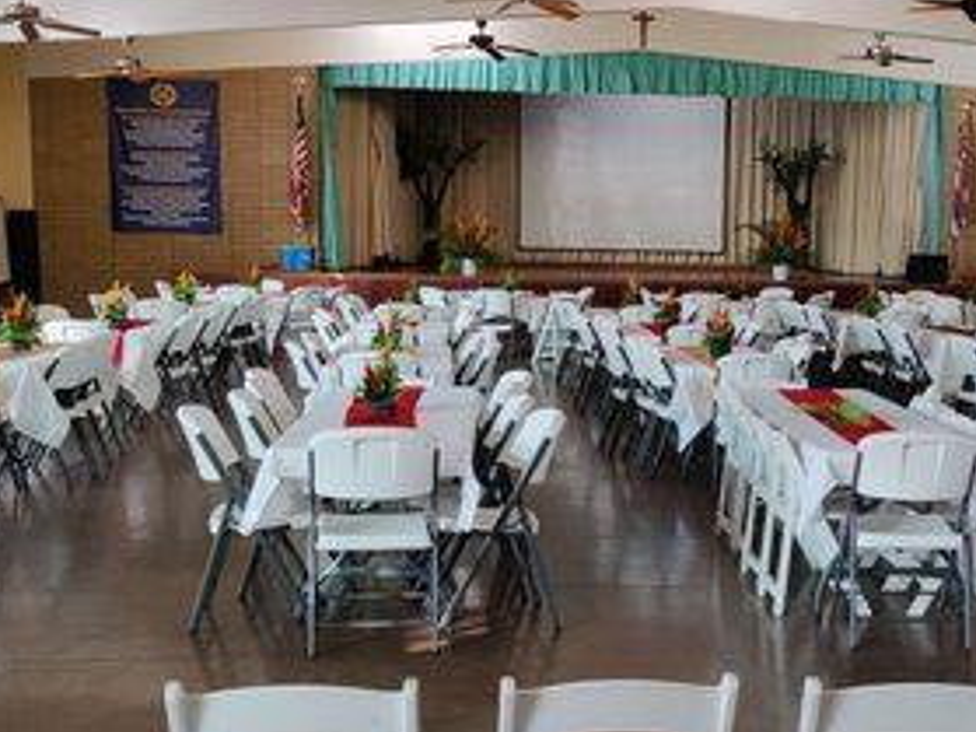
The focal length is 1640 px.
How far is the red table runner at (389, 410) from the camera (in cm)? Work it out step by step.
Opposite edges: (347, 406), (418, 406)
Actual size ≈ 33.2 cm
Apparent size = 418 - 347 = 71 px
Depth = focal length × actual size / apparent size = 1640 × 33.2 / 71 = 766.9 cm
